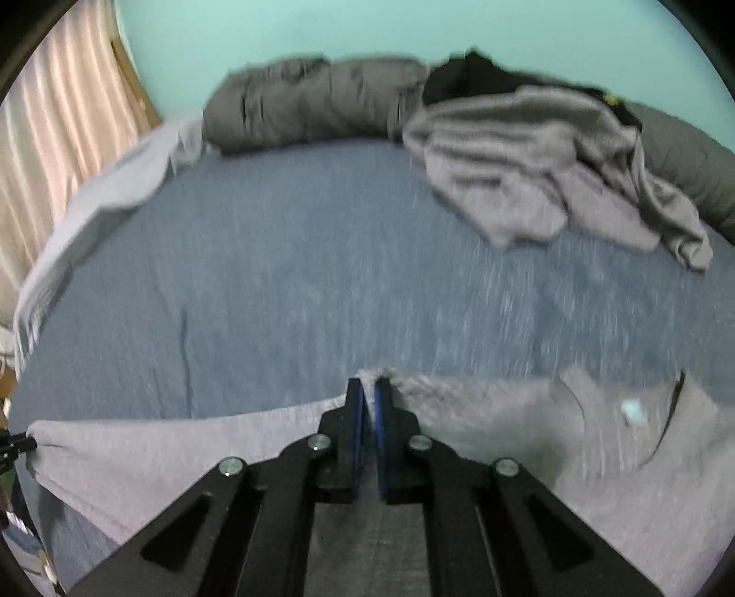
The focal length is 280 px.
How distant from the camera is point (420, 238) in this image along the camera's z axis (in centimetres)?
31.0

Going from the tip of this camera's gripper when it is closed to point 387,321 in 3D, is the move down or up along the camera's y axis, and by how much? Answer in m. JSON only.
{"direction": "up", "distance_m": 0.030}

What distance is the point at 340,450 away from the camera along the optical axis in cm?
7.5

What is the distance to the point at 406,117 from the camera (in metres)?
0.425

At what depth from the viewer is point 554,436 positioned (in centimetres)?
10.4

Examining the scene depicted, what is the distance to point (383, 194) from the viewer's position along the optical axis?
0.379 meters

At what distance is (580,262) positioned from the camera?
0.844ft

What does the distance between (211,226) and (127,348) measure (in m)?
0.254

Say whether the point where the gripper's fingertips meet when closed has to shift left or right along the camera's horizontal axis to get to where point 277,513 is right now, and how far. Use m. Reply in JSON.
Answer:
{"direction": "left", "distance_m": 0.020}

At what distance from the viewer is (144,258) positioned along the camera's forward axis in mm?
424

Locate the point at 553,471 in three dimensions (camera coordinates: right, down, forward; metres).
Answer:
(0.089, 0.075, 0.097)

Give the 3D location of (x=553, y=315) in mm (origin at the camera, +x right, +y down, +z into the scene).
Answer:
(178, 1, 226)

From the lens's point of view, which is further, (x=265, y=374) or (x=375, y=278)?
(x=375, y=278)

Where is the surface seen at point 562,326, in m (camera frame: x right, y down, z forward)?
(0.183, 0.011, 0.217)

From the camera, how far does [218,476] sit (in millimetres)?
54

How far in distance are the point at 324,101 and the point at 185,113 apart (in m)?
1.228

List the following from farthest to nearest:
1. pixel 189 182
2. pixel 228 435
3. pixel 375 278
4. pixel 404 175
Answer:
pixel 189 182
pixel 404 175
pixel 375 278
pixel 228 435

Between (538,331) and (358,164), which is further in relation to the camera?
(358,164)

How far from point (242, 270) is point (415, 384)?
0.280 m

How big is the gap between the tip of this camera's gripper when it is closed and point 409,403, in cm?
2.0

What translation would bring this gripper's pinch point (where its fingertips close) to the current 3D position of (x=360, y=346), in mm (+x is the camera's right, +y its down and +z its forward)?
(-6, -10, 109)

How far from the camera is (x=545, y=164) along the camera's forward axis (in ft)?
0.933

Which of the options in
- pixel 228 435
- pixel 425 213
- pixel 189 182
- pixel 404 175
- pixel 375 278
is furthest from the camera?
pixel 189 182

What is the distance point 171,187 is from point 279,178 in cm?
50.1

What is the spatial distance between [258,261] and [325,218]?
0.353 ft

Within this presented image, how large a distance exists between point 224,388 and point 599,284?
0.406 metres

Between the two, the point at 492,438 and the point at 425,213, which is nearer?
the point at 492,438
